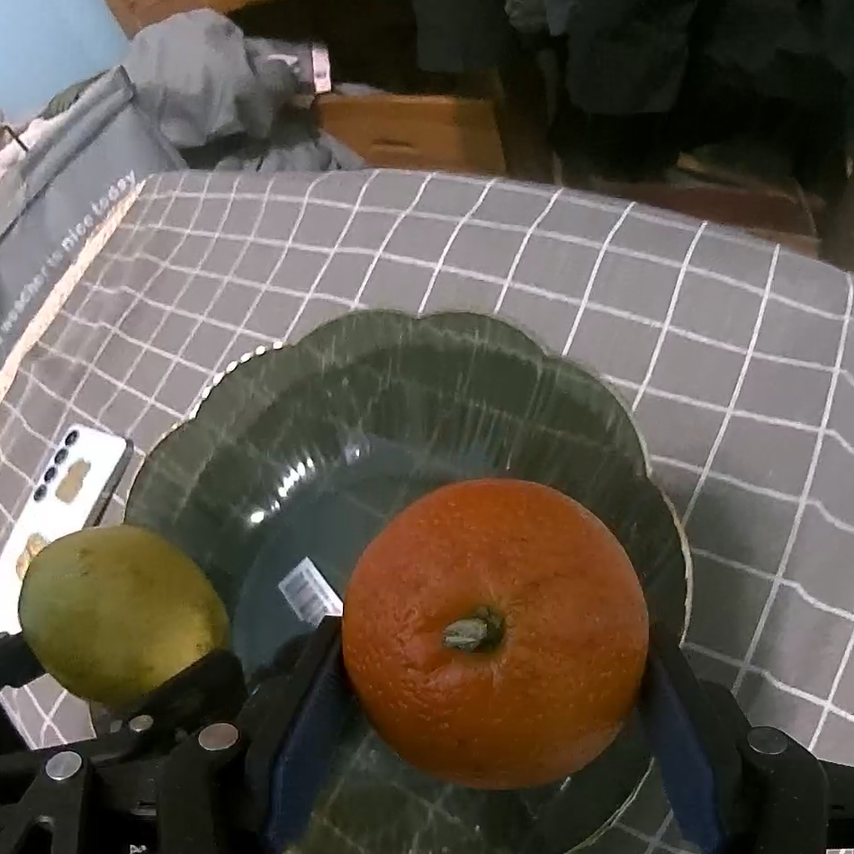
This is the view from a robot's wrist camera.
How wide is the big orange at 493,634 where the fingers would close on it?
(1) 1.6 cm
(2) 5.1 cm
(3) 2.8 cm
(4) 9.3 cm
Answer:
(2) 5.1 cm
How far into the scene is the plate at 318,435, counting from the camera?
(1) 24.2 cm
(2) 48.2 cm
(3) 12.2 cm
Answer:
(1) 24.2 cm
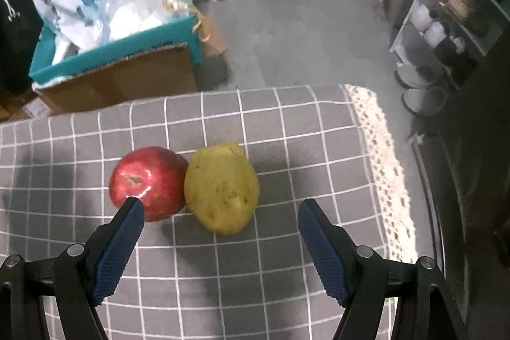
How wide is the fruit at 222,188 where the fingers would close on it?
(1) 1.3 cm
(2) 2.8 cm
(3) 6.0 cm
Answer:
(3) 6.0 cm
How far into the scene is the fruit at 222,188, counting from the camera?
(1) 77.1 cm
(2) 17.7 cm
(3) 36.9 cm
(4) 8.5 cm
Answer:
(2) 17.7 cm
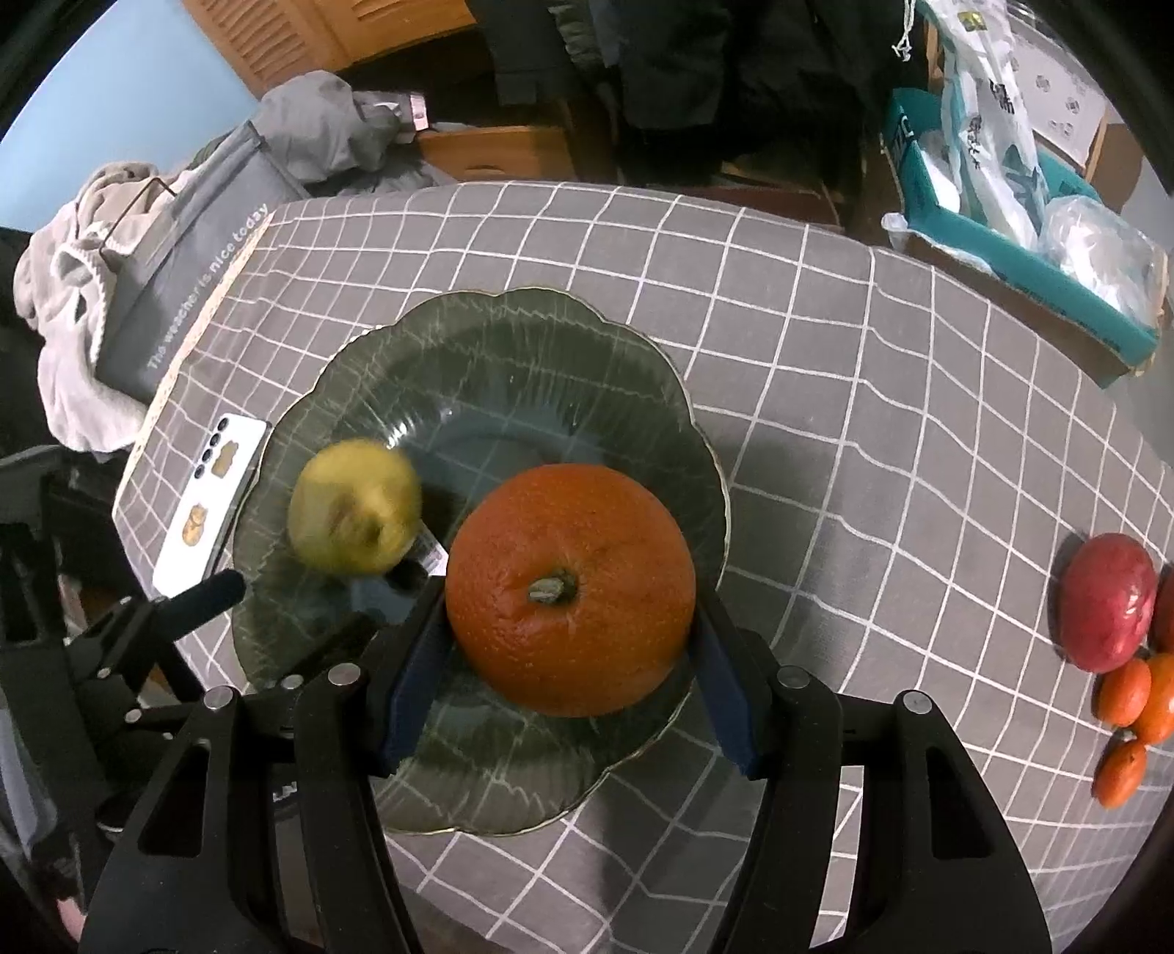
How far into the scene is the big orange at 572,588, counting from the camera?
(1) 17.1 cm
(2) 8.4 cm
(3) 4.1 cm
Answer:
(2) 8.4 cm
